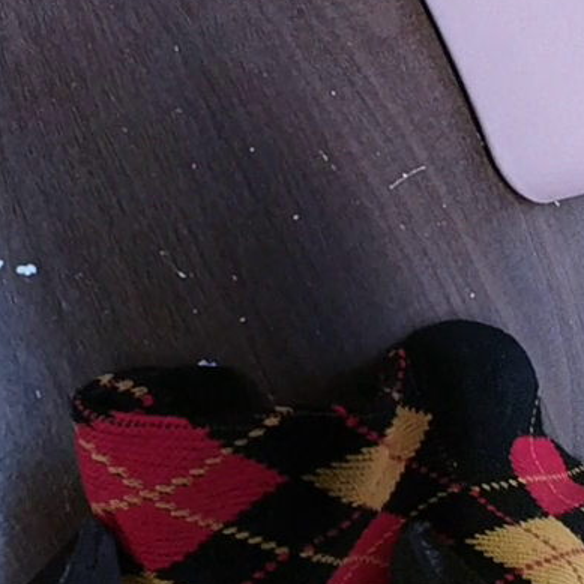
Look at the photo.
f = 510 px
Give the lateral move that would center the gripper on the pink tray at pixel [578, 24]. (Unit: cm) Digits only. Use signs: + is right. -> 9.5
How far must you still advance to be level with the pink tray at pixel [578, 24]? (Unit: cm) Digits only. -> 7.0
